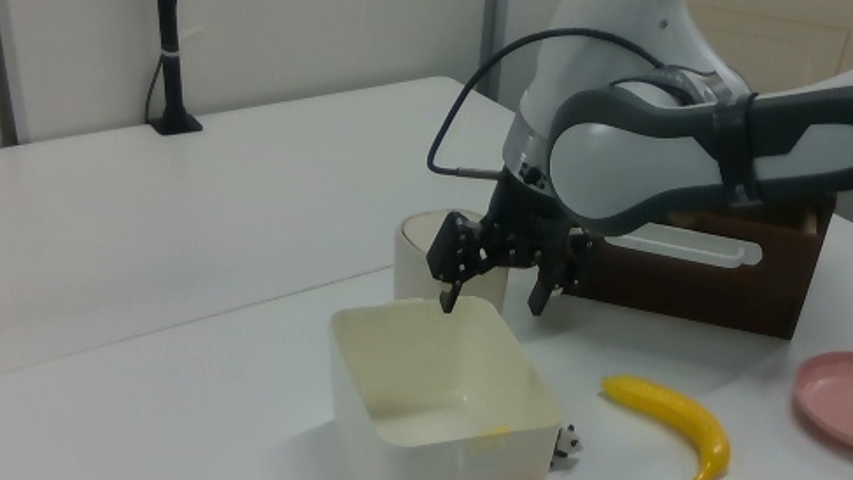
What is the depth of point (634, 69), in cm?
78.1
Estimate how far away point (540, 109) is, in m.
0.827
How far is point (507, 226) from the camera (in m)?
0.902
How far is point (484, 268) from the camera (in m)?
0.942
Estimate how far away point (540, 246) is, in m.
0.940
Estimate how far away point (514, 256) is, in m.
0.936
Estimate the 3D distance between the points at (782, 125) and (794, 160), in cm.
2.2
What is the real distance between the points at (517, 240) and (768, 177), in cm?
31.5
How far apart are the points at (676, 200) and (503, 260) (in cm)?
26.9
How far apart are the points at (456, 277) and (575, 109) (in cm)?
26.6
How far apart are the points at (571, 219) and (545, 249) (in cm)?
5.6
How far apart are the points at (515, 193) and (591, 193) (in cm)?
17.5
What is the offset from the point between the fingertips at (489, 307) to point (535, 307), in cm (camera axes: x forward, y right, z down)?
0.7, 4.3, 0.0
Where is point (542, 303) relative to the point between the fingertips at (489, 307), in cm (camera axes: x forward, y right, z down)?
-0.1, 4.9, -0.3
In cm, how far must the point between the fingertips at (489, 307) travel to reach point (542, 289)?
5.2
